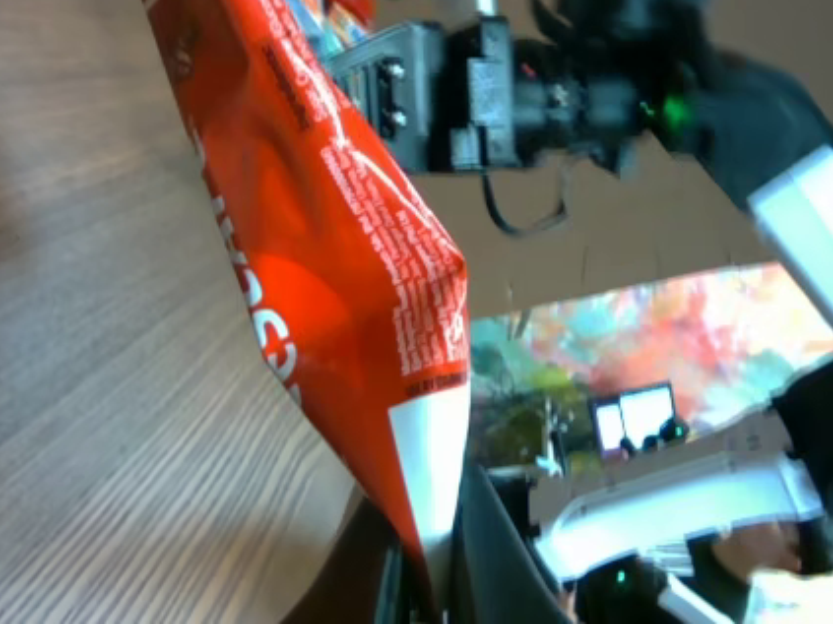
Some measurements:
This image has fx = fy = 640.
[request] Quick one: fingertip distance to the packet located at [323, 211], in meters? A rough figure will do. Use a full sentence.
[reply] The packet located at [323, 211] sits 0.05 m from the gripper's fingertips.
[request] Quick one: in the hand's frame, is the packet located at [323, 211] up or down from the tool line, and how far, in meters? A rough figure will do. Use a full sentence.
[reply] The TCP, moving up or down in gripper coordinates to center on the packet located at [323, 211], needs to go 0.04 m up.
